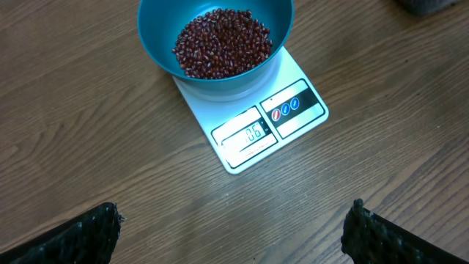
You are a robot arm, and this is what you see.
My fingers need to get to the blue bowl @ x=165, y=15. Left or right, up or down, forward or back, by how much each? 9 centimetres to the left; 7 centimetres up; 25 centimetres forward
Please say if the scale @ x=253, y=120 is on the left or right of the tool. right
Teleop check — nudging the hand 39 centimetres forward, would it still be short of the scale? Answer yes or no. no
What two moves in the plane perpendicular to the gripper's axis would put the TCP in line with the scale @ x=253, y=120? 2 centimetres to the right; 5 centimetres down
